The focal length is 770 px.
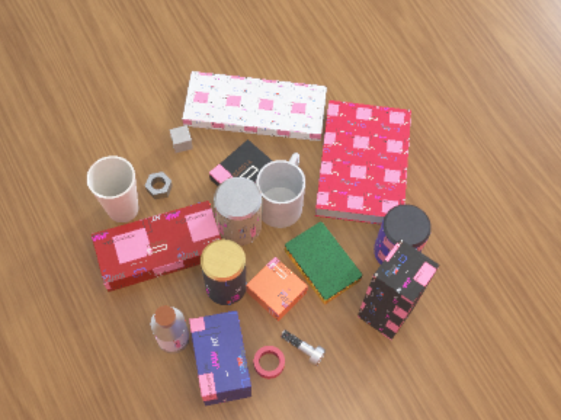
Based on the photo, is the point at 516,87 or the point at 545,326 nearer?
the point at 545,326

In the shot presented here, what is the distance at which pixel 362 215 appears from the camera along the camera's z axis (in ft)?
4.17

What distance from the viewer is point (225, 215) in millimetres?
1170

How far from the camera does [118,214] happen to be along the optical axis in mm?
1239

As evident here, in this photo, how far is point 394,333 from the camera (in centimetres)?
117.0

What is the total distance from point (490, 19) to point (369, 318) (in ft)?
2.16

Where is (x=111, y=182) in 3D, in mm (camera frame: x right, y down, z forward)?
(-275, -45, 1254)

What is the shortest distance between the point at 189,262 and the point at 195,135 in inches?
9.74

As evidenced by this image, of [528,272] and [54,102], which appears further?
[54,102]

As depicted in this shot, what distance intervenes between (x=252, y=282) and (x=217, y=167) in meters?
0.22

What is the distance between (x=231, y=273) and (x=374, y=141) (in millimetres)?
372

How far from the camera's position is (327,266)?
4.023 feet

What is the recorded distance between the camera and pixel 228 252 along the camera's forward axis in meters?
1.13

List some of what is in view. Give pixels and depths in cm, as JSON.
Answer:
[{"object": "mug", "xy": [281, 188], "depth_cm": 130.8}, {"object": "box", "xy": [397, 288], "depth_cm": 104.0}, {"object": "bottle", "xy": [170, 329], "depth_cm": 110.1}]

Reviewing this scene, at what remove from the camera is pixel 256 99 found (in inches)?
53.53

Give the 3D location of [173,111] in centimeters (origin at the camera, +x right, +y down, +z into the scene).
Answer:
(-19.0, -17.5, 137.2)

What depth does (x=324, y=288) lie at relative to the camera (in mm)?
1210
